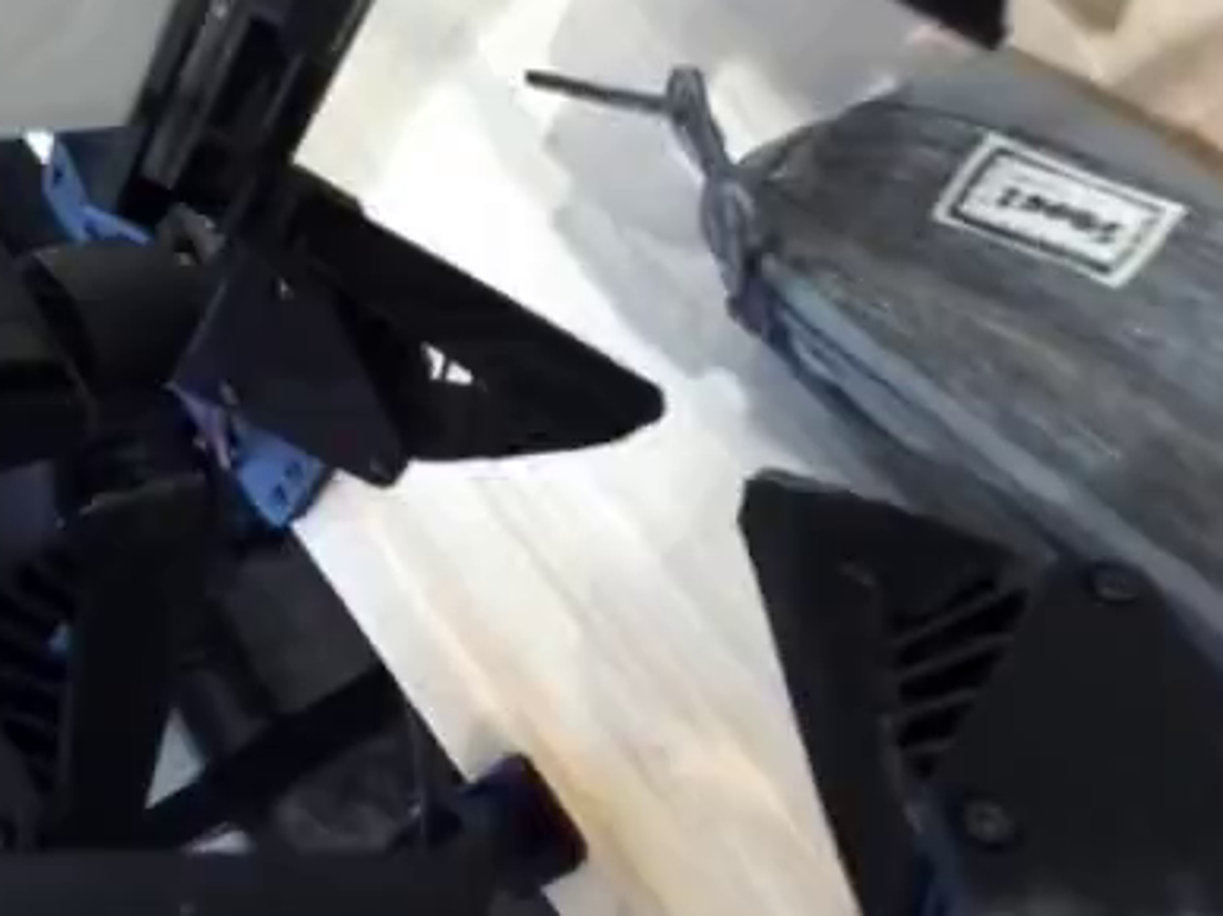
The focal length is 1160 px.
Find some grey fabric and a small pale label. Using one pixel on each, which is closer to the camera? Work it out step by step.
Grey fabric: pixel (1199, 421), depth ≈ 18.0 cm
Small pale label: pixel (1066, 216), depth ≈ 20.5 cm
Compare the depths: 18.0 < 20.5
Closer: grey fabric
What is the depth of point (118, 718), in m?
0.14
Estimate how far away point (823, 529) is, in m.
0.16
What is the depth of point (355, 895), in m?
0.10
